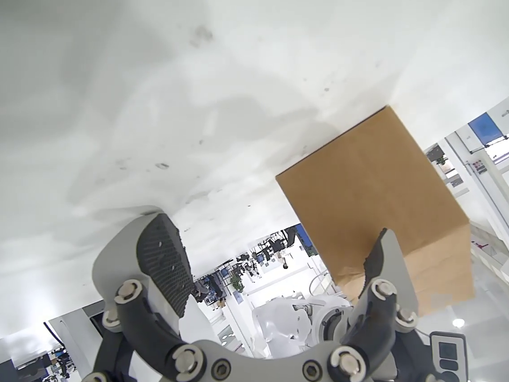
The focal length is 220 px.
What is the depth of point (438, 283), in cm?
14.3
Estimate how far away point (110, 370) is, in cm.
7.0
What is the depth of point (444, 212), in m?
0.111
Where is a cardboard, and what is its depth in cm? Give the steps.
Pixel: (371, 180)
Endpoints: (327, 266), (448, 190)
Span in the image = √((448 - 327)² + (266 - 190)²) = 143 px
True span ≈ 7.9 cm
Depth = focal length · true span / span in the image = 220 · 7.9 / 143 = 12.2 cm
